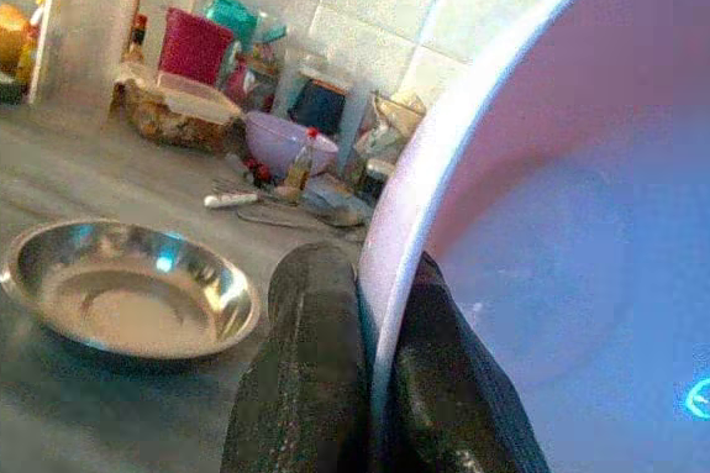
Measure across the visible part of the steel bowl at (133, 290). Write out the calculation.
Physical span ≈ 14.4 cm
Edges: (2, 264), (259, 316)
Apparent span = sqrt((259 - 2)^2 + (316 - 264)^2) = 262 px
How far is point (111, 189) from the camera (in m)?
0.47
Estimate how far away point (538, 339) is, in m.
0.14
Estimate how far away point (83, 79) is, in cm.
56.3
